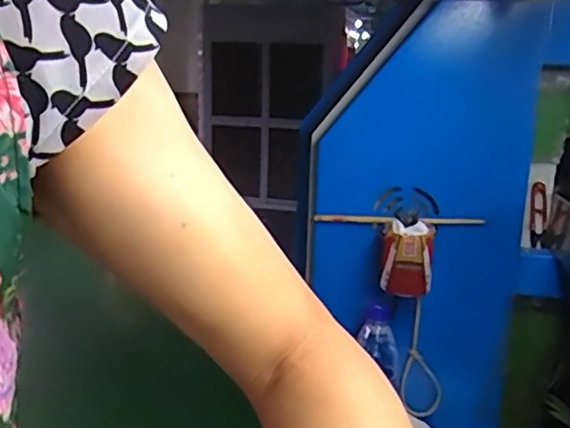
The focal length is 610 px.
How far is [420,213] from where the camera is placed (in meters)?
0.839

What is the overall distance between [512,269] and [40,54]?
2.556 ft

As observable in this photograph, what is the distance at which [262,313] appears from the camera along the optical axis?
31.3 cm

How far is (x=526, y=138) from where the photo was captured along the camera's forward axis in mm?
826

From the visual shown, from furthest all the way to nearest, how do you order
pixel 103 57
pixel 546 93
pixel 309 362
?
1. pixel 546 93
2. pixel 309 362
3. pixel 103 57

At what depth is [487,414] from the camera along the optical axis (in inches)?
37.29

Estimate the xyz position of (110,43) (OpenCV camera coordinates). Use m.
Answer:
(-0.065, -0.064, 0.229)

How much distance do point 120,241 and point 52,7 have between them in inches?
4.03

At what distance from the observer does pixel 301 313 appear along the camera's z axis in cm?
33.5

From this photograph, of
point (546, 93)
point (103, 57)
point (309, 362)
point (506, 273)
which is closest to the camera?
point (103, 57)

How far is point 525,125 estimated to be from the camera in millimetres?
830

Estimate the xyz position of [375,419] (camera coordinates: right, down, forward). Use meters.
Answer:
(0.043, 0.098, 0.291)

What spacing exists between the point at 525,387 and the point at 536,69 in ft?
1.570

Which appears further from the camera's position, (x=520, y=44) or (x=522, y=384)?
(x=522, y=384)

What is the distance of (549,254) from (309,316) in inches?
23.49

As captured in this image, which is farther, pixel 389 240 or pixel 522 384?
pixel 522 384

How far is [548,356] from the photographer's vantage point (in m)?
0.911

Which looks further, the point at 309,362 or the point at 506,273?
the point at 506,273

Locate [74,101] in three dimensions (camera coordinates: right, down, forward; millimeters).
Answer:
(-78, -41, 225)

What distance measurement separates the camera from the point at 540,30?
31.17 inches

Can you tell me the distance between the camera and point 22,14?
0.682 ft

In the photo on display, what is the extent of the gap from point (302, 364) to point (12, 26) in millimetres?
207

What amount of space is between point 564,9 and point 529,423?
0.616 meters
